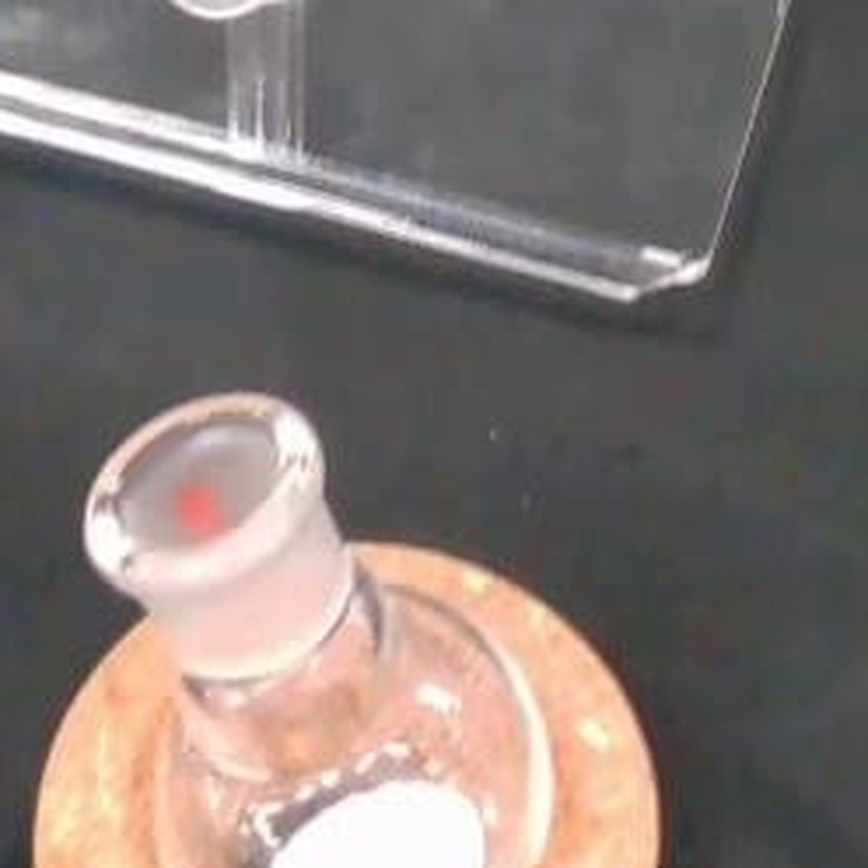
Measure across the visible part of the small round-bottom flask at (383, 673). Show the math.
Real span ≈ 4.1 cm
Edges: (171, 723), (499, 647)
Span in the image = √((499 - 171)² + (723 - 647)²) = 337 px
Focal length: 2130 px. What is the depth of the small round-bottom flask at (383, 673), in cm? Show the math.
Distance = focal length × real span / span in the image = 2130 × 4.1 / 337 = 25.9 cm
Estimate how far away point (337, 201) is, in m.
0.378
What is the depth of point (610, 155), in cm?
39.2
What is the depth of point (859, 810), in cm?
30.4
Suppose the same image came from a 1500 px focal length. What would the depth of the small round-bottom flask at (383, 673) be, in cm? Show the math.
Distance = focal length × real span / span in the image = 1500 × 4.1 / 337 = 18.2 cm
